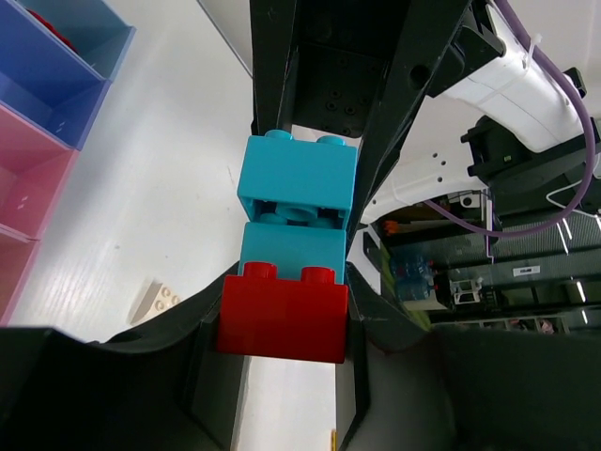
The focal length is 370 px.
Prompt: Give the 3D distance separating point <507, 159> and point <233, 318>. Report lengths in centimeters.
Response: 43.3 centimeters

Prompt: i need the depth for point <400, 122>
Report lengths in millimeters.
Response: 143 millimeters

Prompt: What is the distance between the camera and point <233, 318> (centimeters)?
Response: 9.1 centimeters

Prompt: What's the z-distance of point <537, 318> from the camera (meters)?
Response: 4.538 meters

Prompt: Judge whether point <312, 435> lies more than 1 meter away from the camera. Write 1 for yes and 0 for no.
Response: 0

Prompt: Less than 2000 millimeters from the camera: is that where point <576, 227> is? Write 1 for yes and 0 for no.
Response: 0

